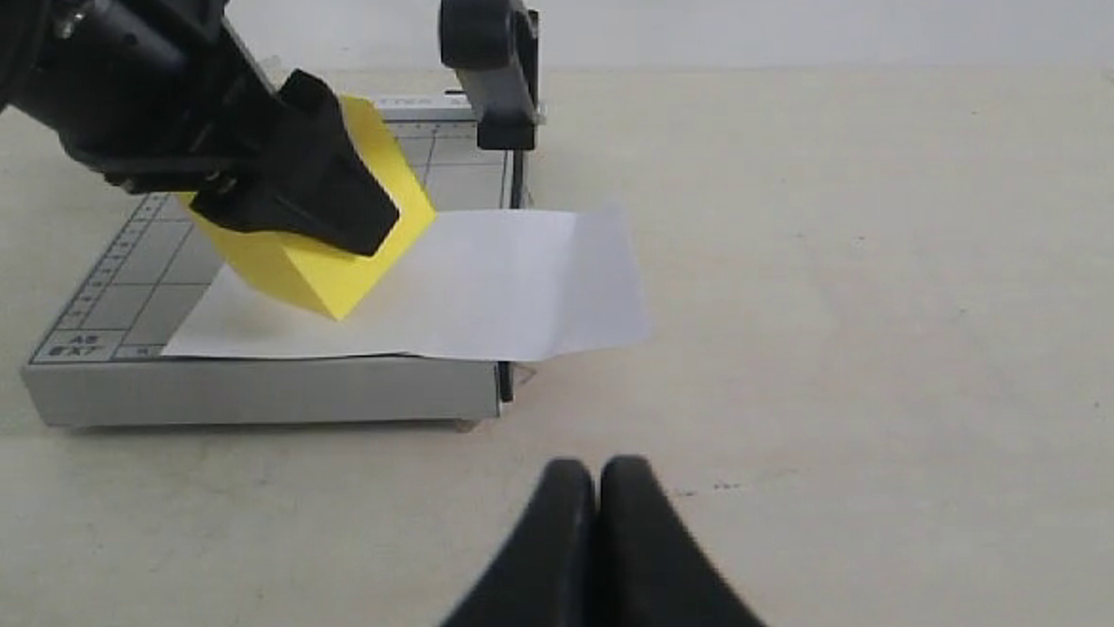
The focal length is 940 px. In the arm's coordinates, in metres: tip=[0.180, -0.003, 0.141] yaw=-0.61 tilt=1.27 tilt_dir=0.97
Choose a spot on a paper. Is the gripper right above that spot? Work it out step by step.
Paper: pixel (540, 285)
Spot straight below the gripper: below the picture
Gap right in the picture: about -0.025 m
Gap up in the picture: about 0.238 m
Picture right, in the arm's axes = (cos(yaw), sin(yaw)) = (cos(-0.61), sin(-0.61)) = (0.820, -0.573)
Picture up, in the arm's axes = (-sin(yaw), cos(yaw)) = (0.573, 0.820)
Move = gap right * picture right + gap up * picture up = -0.025 * (0.820, -0.573) + 0.238 * (0.573, 0.820) = (0.116, 0.209) m
Goal = tip + move = (0.180, -0.003) + (0.116, 0.209) = (0.296, 0.206) m
Length of the move = sqrt(0.116^2 + 0.209^2) = 0.239 m
Lined up (within 0.02 m)? 0.239 >= 0.02, so no
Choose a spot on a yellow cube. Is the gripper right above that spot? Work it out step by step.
Yellow cube: pixel (314, 266)
Spot straight below the gripper: below the picture
Gap right in the picture: about -0.104 m
Gap up in the picture: about 0.202 m
Picture right, in the arm's axes = (cos(yaw), sin(yaw)) = (cos(-0.61), sin(-0.61)) = (0.820, -0.573)
Picture up, in the arm's axes = (-sin(yaw), cos(yaw)) = (0.573, 0.820)
Move = gap right * picture right + gap up * picture up = -0.104 * (0.820, -0.573) + 0.202 * (0.573, 0.820) = (0.030, 0.225) m
Goal = tip + move = (0.180, -0.003) + (0.030, 0.225) = (0.210, 0.222) m
Length of the move = sqrt(0.030^2 + 0.225^2) = 0.227 m
Lined up (within 0.02 m)? 0.227 >= 0.02, so no
